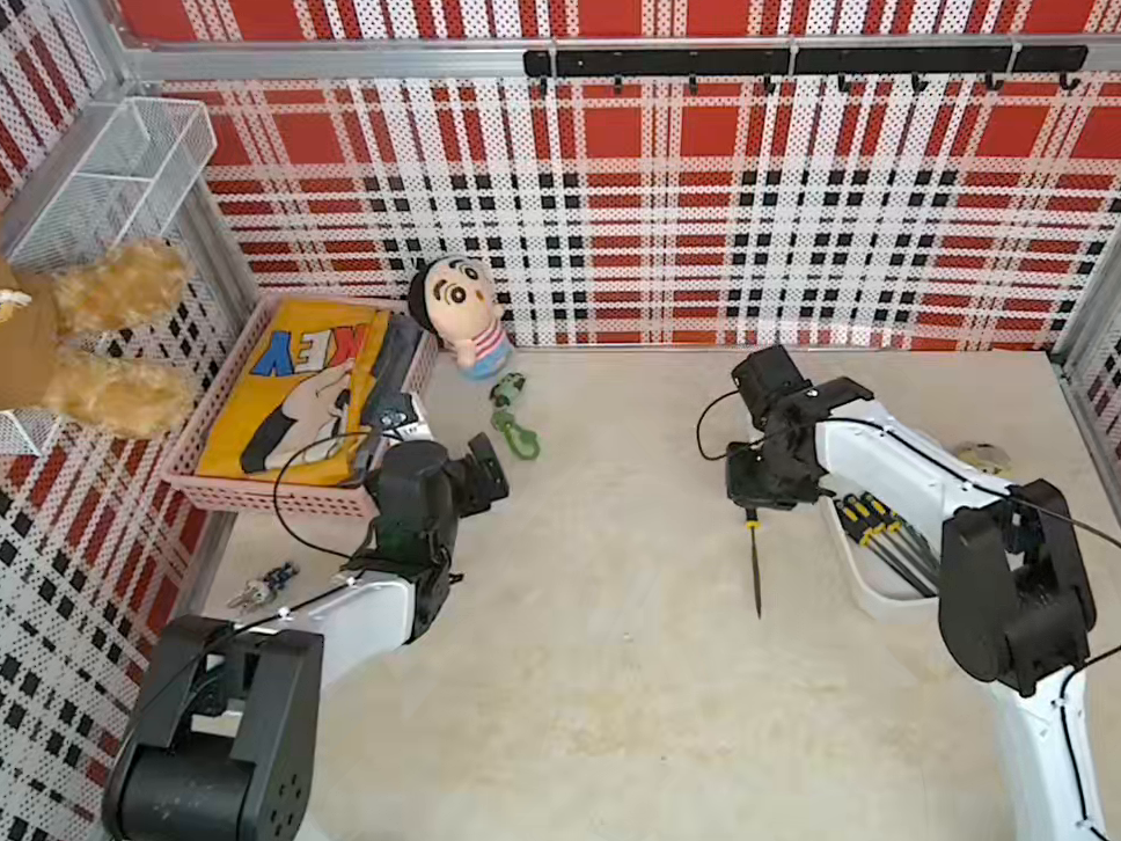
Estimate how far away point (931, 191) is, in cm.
108.9
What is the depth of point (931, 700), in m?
0.92
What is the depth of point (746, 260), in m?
1.19
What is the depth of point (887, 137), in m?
1.03
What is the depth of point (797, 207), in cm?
111.0
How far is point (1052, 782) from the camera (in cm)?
62.6
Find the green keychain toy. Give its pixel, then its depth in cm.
(525, 443), 114.0 cm
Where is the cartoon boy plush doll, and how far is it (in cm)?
(460, 300), 110.3 cm
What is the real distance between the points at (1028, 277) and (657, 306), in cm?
52.4
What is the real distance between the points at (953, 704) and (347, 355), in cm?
84.1
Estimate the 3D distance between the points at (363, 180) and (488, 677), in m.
0.63
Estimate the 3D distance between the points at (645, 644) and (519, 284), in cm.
54.7
